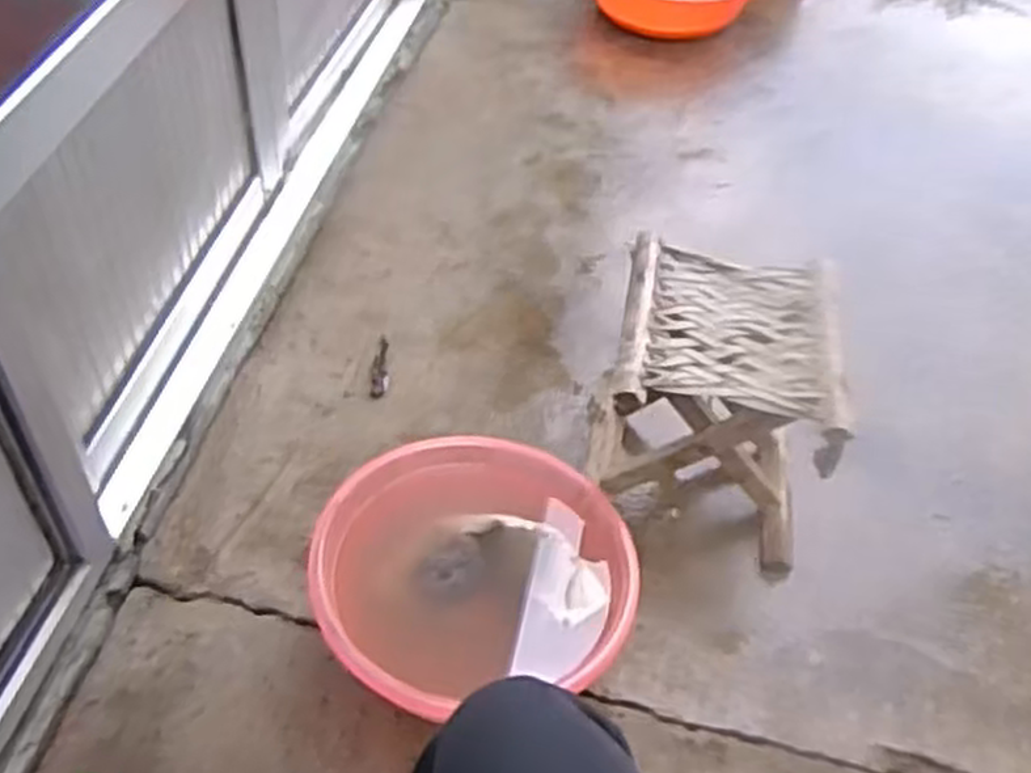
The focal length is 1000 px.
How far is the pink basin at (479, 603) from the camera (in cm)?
107.8
